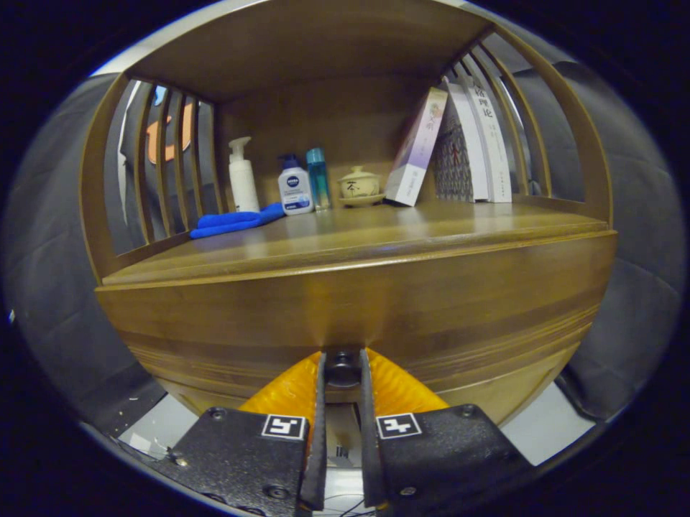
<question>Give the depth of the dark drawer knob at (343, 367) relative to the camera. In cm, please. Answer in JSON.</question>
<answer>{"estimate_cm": 11.6}</answer>
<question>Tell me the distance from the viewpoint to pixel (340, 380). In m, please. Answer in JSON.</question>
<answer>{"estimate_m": 0.116}</answer>
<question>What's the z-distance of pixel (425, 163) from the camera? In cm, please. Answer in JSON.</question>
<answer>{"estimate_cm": 28.4}</answer>
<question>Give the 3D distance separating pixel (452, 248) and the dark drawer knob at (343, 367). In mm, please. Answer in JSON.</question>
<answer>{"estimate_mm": 96}</answer>
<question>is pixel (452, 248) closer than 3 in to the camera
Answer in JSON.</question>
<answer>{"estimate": false}</answer>
